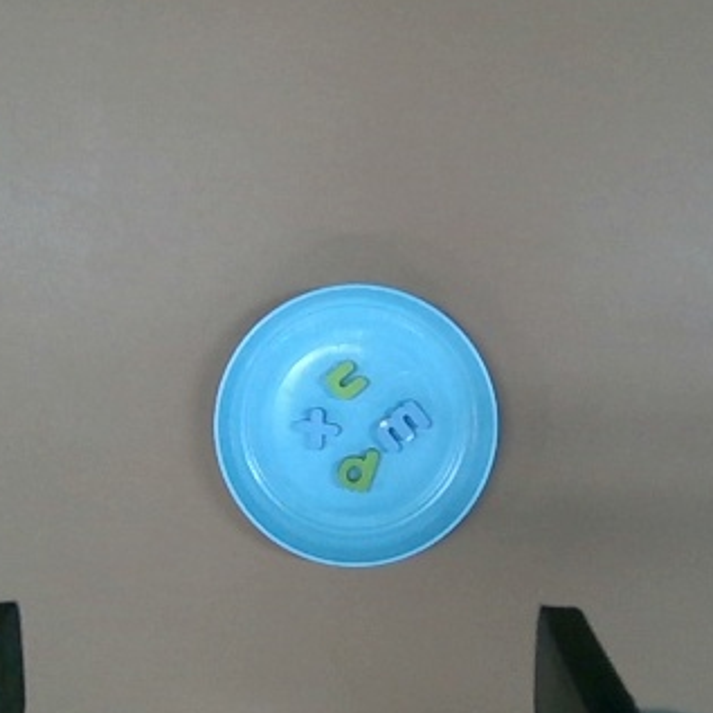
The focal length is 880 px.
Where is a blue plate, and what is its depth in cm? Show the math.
Position in the image: (358, 396)
Edge pixels: (357, 286), (357, 565)
Apparent span = 565 - 286 = 279 px
Real span ≈ 19.8 cm
Distance from the camera = focal length * real span / apparent span = 880 * 19.8 / 279 = 62.5 cm
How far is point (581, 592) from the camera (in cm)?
64.7
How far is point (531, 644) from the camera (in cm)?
64.7
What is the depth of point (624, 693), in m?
0.120
